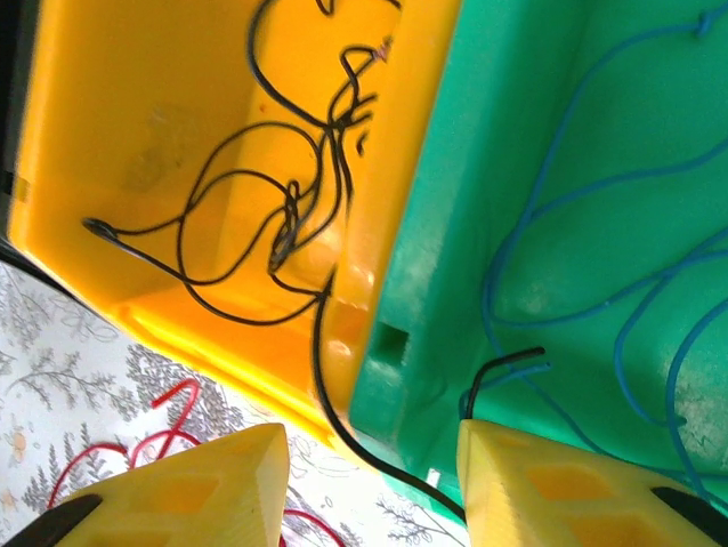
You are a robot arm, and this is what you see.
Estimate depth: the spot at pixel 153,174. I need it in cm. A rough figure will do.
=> 16 cm
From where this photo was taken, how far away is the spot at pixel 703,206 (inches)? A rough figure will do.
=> 5 in
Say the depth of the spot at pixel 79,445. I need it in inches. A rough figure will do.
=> 10 in
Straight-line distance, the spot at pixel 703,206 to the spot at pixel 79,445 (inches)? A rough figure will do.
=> 12 in
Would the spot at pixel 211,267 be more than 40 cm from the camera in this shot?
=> no
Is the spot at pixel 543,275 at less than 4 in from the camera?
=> no
